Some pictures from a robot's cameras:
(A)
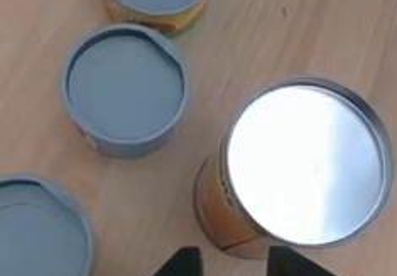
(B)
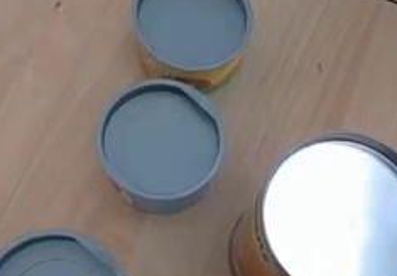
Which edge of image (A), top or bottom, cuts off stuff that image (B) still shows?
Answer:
top
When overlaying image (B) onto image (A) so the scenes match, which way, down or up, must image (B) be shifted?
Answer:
up
